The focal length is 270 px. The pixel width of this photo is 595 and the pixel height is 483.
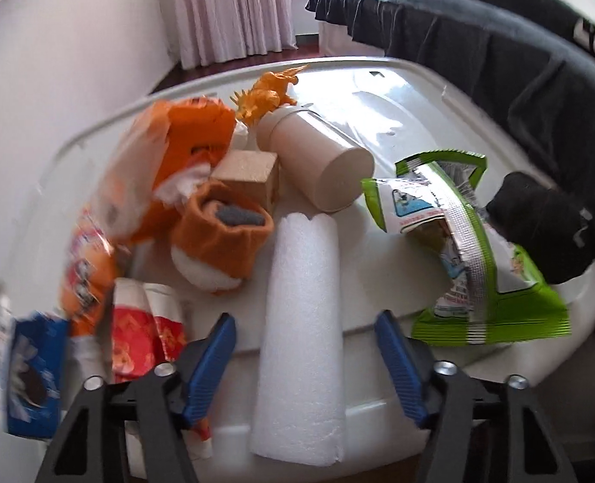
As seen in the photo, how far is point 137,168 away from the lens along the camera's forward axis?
93 millimetres

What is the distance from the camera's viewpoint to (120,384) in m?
0.065

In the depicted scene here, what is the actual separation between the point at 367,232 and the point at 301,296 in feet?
0.218

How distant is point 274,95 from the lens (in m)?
0.212

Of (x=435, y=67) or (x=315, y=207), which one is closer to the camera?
(x=315, y=207)

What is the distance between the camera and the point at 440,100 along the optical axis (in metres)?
0.255

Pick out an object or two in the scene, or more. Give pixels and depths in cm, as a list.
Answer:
- orange cloth pouch [218,242]: 10.7 cm
- small brown block [248,174]: 14.2 cm
- orange toy dinosaur [269,92]: 21.4 cm
- green snack bag [467,247]: 8.2 cm
- white foam roll [303,332]: 9.8 cm
- lid [389,96]: 25.7 cm

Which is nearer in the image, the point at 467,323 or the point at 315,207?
the point at 467,323

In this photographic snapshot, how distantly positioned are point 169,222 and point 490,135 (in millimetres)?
294

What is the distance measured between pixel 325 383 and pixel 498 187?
0.199 m

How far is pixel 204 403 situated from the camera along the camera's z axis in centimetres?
6.9

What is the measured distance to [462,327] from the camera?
9.8 cm

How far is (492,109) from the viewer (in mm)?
225

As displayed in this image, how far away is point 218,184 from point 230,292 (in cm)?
5.7

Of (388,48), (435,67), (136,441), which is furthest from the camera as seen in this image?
(388,48)

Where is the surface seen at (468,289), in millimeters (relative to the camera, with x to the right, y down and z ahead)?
(65, 18, 85)

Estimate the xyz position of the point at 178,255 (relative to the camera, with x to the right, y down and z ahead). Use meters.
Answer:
(-0.055, 0.006, 0.113)

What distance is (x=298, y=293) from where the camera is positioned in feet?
0.358
